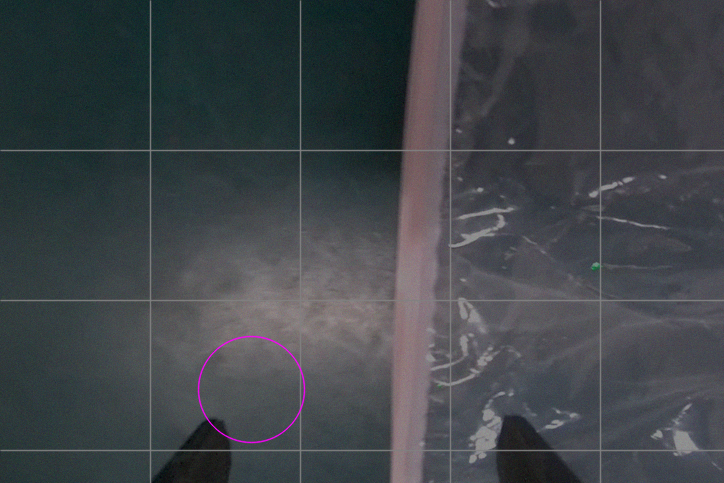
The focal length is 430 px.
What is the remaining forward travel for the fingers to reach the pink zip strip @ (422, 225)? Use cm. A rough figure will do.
7cm.
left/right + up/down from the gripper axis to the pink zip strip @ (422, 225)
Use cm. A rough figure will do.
Right: 2cm, up: 1cm.
